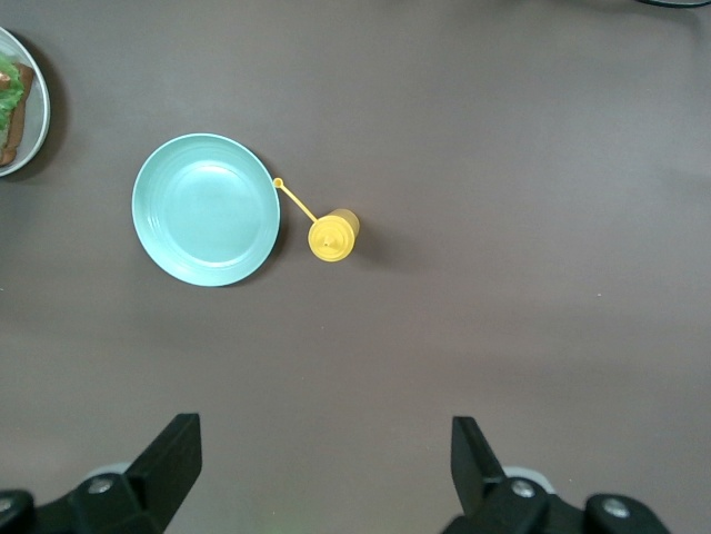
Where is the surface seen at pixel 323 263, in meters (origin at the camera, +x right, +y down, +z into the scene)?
(-0.047, -0.008, 0.589)

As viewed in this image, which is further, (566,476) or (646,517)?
(566,476)

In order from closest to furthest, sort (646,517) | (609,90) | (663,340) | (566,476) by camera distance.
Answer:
(646,517) → (609,90) → (663,340) → (566,476)

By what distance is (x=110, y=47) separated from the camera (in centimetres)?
55.5

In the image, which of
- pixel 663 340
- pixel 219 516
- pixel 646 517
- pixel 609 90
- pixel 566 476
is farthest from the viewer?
pixel 219 516

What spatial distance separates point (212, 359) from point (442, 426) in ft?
1.142

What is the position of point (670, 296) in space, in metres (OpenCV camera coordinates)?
(0.420, 0.037, 0.573)

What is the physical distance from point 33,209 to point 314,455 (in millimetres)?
536

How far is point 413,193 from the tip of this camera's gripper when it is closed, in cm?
44.0

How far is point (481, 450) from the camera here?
0.123m

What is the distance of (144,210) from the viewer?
571 millimetres

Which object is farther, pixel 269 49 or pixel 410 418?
pixel 410 418

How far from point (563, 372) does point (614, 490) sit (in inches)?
7.99

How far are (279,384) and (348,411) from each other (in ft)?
0.353

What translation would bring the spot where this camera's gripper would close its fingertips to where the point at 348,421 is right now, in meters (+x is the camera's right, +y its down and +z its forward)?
(-0.004, 0.163, 0.466)

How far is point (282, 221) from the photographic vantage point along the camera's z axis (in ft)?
1.910

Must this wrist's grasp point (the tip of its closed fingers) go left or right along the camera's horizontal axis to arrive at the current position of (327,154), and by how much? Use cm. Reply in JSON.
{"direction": "left", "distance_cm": 3.0}

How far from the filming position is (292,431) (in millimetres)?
638

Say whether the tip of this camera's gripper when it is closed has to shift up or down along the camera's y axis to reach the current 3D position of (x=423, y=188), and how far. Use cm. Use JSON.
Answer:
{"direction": "up", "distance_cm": 16.5}

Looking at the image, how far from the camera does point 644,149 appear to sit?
54.2 cm

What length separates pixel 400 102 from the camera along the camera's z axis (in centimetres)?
54.7

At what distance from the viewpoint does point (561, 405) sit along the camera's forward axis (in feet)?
1.993

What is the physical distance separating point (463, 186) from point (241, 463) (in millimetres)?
521

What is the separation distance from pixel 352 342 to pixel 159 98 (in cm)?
41.7

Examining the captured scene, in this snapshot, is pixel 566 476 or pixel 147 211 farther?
pixel 566 476

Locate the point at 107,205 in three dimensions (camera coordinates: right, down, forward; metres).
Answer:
(-0.349, -0.089, 0.593)

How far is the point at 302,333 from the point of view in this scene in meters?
0.610
